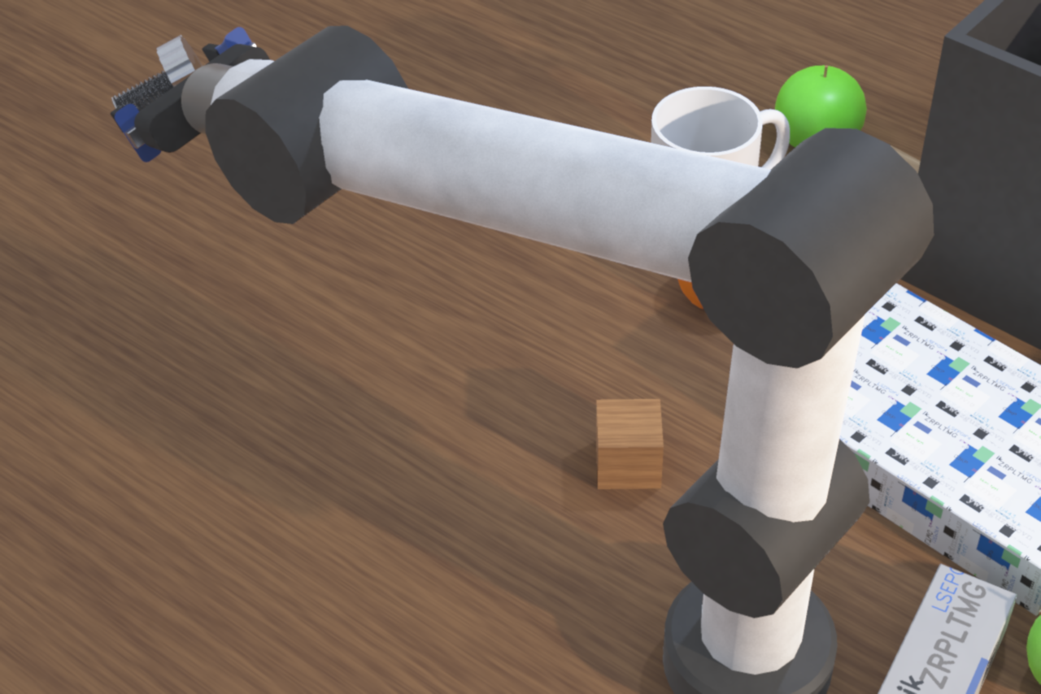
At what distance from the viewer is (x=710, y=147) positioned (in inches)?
51.20

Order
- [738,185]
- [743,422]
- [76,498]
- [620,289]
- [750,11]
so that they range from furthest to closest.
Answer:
[750,11]
[620,289]
[76,498]
[743,422]
[738,185]

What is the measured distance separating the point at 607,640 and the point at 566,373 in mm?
229

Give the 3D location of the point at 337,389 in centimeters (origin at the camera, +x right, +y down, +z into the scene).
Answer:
(-13.1, 3.0, 119.2)

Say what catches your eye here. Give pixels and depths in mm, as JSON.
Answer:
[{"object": "cube", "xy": [629, 444], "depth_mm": 1094}]

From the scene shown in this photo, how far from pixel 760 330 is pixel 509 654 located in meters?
0.356

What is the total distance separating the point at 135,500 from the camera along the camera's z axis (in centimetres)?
112.6

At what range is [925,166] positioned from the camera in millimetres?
1176

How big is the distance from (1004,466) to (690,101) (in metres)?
0.375

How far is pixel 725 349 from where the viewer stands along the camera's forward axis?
3.972ft

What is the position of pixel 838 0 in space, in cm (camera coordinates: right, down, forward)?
(28.8, -31.3, 151.1)

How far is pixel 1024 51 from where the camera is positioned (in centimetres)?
121.0

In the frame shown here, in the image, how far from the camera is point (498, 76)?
1.444 m

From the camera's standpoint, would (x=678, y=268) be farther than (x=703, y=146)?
No

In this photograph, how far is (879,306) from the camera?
117.5 cm

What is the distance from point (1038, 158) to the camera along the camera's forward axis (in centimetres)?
110.6

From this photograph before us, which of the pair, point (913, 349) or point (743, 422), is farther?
point (913, 349)

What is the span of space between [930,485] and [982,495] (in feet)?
0.106
